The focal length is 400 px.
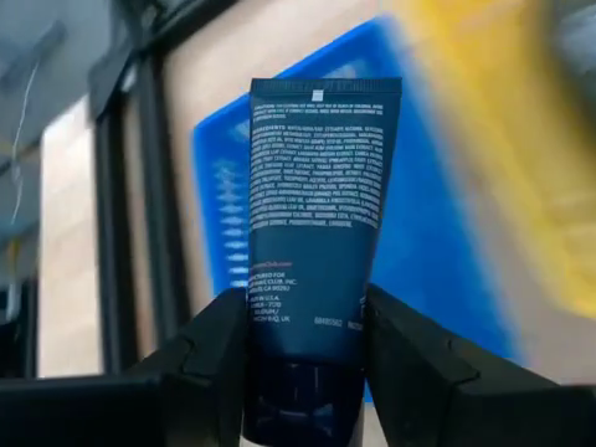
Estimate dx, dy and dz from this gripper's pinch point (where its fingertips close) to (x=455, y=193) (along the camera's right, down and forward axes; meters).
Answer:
(0.079, -0.036, 0.103)

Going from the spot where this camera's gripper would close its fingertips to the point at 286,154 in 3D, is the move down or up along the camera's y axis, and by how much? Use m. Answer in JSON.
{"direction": "up", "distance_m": 0.035}

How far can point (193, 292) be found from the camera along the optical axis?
29.7cm

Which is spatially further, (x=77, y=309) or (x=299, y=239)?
(x=77, y=309)

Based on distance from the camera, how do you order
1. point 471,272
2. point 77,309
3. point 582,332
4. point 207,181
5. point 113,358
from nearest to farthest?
point 582,332
point 471,272
point 207,181
point 113,358
point 77,309

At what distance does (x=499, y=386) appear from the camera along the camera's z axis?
0.192 ft

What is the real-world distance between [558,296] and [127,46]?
0.41 m

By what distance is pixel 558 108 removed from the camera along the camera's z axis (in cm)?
19.0

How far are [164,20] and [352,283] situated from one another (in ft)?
1.17

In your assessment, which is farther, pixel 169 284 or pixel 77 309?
pixel 77 309

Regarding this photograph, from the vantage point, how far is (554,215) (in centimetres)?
18.9

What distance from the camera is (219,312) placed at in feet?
0.28

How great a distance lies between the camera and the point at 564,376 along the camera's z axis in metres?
0.18

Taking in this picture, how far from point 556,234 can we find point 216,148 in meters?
0.21

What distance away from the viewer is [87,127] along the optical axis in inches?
16.37

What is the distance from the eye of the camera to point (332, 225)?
0.286ft

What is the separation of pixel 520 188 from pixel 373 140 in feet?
0.46

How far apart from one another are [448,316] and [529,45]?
5.37 inches

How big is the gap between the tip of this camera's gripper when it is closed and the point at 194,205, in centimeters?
22.1

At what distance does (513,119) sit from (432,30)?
72 millimetres

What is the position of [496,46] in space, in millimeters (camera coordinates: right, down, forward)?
(100, -90, 212)

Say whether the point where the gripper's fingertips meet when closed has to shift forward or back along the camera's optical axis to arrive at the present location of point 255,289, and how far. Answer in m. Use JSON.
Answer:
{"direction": "back", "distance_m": 0.023}

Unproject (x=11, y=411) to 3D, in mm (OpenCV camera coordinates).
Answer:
(-26, 17, 34)

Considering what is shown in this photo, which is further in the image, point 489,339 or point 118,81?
point 118,81

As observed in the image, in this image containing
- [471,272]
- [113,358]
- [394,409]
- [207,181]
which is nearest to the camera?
[394,409]

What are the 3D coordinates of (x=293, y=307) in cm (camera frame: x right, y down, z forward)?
(-0.1, 1.8, 8.5)

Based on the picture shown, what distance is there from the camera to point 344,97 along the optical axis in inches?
3.53
